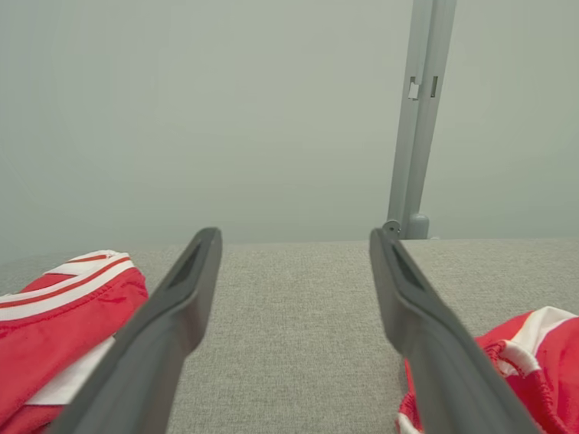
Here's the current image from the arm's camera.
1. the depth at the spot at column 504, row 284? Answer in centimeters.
roughly 33.2 cm
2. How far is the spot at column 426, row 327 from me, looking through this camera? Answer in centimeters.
roughly 7.7 cm
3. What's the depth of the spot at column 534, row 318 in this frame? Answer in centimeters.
roughly 22.8 cm
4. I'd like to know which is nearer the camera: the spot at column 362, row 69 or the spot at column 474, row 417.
the spot at column 474, row 417
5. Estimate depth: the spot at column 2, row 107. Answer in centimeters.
roughly 59.8 cm
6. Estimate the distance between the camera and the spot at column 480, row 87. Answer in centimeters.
roughly 63.5 cm
